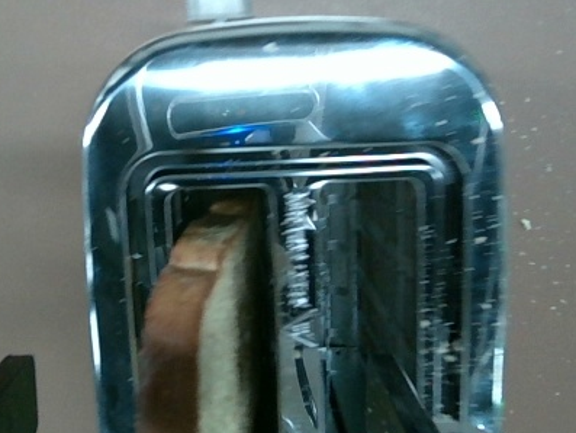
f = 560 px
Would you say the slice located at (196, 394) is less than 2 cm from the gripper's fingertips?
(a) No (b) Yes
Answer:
(b)
